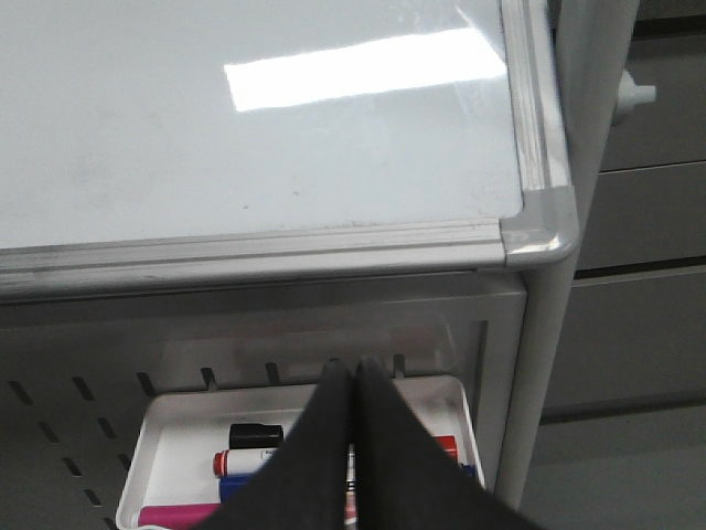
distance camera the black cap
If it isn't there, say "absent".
0.336 metres
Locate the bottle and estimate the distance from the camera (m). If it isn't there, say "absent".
absent
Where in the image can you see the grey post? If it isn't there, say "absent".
[552, 332]
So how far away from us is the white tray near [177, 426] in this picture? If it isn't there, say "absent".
0.342 metres
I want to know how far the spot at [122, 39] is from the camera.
0.244 metres
